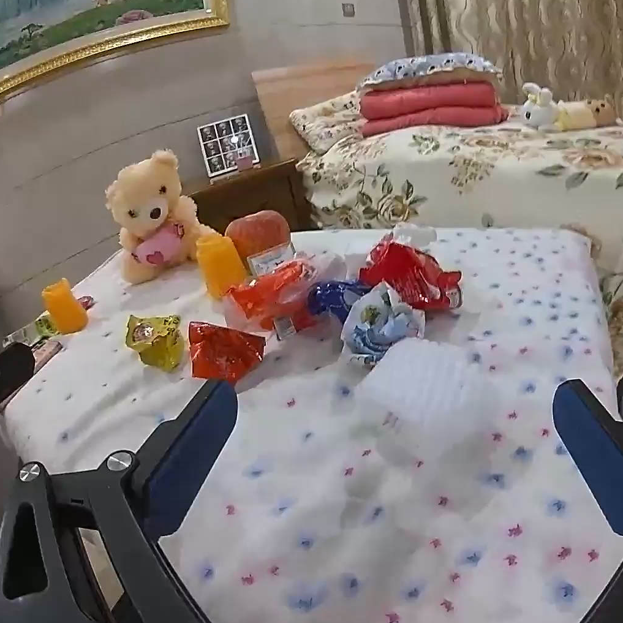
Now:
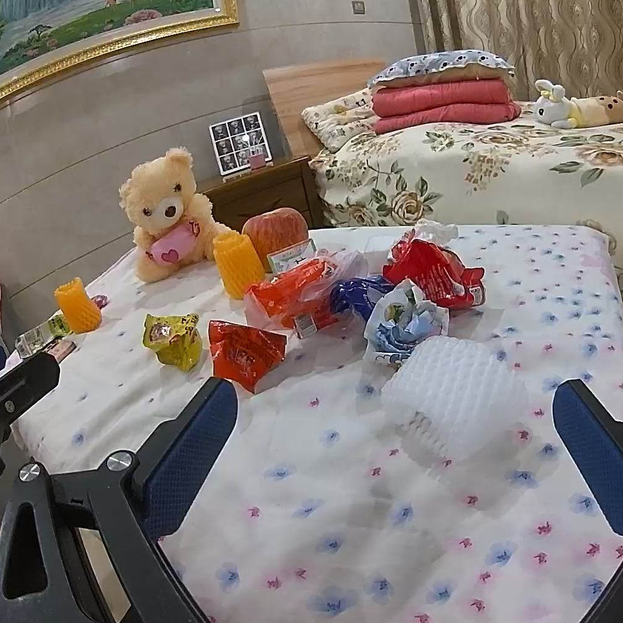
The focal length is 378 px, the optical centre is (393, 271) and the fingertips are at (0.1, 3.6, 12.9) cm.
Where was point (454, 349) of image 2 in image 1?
[426, 351]
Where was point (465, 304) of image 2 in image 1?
[442, 307]
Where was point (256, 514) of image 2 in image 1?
[232, 511]
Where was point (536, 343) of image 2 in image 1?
[512, 346]
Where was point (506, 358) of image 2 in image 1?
[481, 361]
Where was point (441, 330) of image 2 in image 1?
[417, 332]
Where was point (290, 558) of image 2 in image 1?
[264, 555]
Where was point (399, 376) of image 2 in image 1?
[372, 377]
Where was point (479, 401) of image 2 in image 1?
[450, 403]
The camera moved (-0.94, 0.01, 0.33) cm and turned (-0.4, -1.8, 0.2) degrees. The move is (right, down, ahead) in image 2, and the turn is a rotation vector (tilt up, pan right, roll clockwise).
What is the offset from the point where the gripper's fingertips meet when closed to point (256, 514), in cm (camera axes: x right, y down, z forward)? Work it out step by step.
Match in image 1: (232, 511)
Lens distortion: too large to triangulate
Estimated depth ≈ 18.0 cm
Right of the camera ≈ -8.2 cm
Down from the camera ≈ 14.5 cm
From the fingertips = (right, down, depth) - fingertips = (-8.2, 14.5, 18.0) - (0.1, 3.6, 12.9) = (-8.3, 10.9, 5.1) cm
Would closing now pinch that exact spot? no
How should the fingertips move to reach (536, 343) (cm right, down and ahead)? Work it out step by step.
Match in image 1: (512, 346)
Lens distortion: too large to triangulate
Estimated depth ≈ 27.3 cm
Right of the camera ≈ 11.0 cm
Down from the camera ≈ 5.5 cm
From the fingertips = (right, down, depth) - fingertips = (11.0, 5.5, 27.3) - (0.1, 3.6, 12.9) = (10.9, 1.9, 14.4) cm
Would closing now pinch that exact spot? no
